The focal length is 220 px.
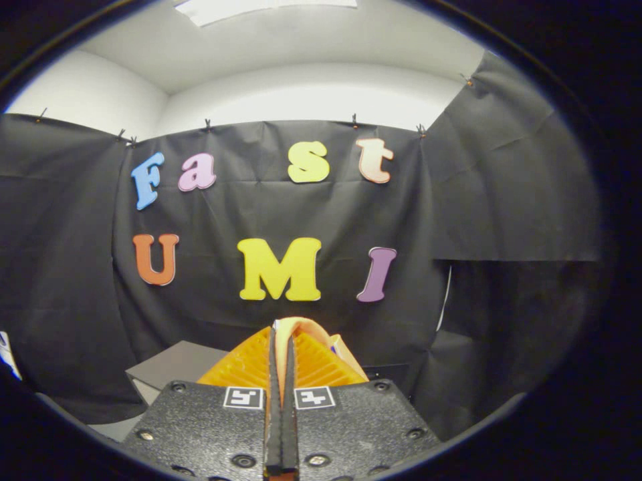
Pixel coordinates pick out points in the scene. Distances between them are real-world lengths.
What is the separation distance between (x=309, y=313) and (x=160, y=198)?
99.4 cm

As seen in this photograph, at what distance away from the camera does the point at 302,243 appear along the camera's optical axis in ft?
2.907

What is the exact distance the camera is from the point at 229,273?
2.810 feet

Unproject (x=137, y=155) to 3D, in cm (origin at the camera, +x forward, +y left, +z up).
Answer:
(86.7, 111.0, 63.6)

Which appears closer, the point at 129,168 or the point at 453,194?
the point at 453,194

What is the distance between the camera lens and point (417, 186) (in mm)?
950

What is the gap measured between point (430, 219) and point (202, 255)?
1.066m

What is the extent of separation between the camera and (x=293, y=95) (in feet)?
3.496

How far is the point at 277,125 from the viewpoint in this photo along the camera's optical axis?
916mm

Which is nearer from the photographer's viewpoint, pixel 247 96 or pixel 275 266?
pixel 275 266

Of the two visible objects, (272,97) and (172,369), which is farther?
(272,97)

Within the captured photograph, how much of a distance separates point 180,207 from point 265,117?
0.747 meters

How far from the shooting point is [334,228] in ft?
2.962

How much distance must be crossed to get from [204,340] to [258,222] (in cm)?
73.5

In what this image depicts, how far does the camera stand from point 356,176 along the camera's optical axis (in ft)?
3.054

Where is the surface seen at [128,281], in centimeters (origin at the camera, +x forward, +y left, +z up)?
(79.0, 102.0, -25.8)

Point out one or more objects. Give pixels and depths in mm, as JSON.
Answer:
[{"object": "dark box", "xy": [388, 370], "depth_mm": 899}, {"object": "grey flat-topped box", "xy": [176, 364], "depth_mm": 420}]

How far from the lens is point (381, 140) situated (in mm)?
950
